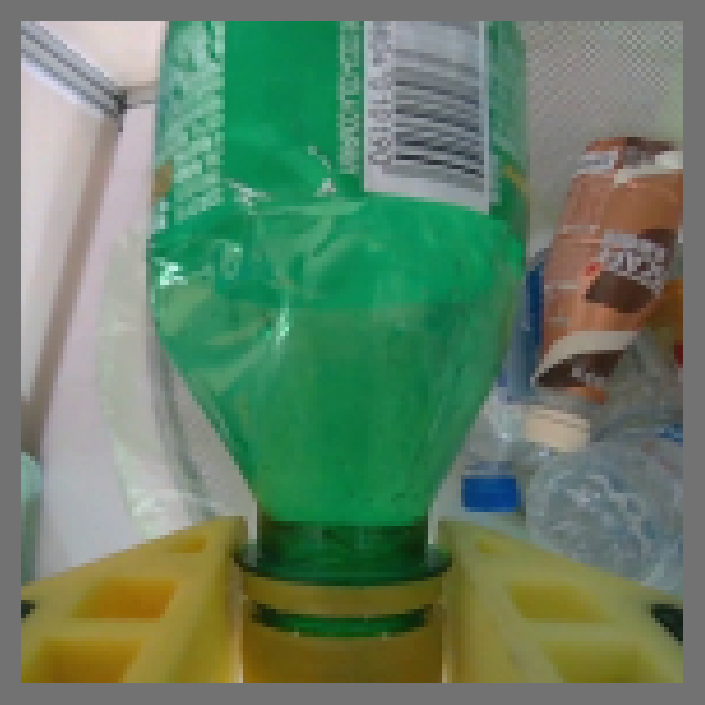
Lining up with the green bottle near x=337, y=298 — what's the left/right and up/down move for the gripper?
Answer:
Left by 0.1 centimetres / up by 4.7 centimetres.
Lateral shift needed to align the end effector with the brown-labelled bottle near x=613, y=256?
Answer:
Right by 13.5 centimetres.
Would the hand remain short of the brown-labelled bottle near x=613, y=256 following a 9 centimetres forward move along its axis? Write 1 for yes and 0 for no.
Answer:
1
